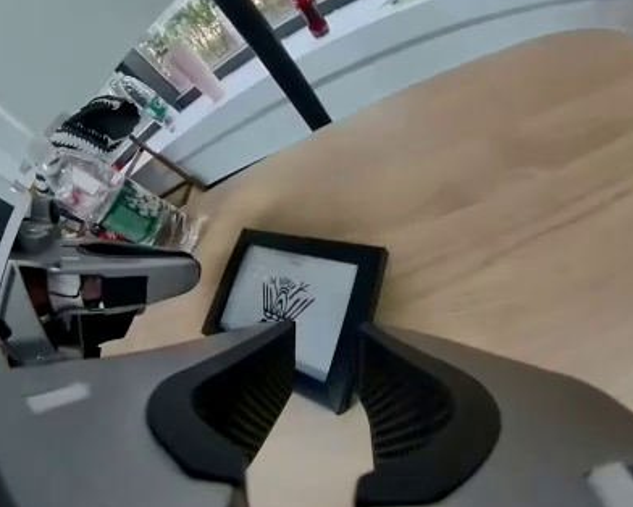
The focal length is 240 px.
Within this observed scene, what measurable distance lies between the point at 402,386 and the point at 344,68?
78.6 centimetres

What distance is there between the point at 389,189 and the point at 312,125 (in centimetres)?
34.8

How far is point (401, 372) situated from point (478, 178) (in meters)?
0.15

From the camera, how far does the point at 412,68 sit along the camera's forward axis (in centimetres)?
57.7

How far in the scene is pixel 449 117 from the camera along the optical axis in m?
0.18

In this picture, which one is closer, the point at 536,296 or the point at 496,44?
the point at 536,296

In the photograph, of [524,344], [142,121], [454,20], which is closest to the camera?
[524,344]

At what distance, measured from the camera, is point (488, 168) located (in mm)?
151

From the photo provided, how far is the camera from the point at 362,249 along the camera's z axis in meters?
0.18

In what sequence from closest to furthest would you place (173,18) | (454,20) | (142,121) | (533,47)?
(533,47)
(454,20)
(173,18)
(142,121)

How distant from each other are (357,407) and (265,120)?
873mm

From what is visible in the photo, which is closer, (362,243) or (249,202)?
(362,243)

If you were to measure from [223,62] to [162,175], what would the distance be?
59.1cm

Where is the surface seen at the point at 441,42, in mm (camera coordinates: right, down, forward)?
(359, -593, 486)

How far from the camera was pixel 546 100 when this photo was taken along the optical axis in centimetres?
13.2

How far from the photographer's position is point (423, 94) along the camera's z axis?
0.21m

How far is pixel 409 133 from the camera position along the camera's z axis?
7.86 inches

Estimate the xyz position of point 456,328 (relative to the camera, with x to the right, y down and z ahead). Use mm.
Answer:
(83, 48, 135)

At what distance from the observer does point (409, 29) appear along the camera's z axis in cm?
46.1

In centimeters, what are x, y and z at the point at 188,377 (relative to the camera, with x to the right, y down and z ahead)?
(-3.3, 3.2, 5.8)

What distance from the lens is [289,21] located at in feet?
2.14

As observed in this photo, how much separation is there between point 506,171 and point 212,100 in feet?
3.16

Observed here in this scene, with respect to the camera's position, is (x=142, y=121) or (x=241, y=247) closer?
(x=241, y=247)
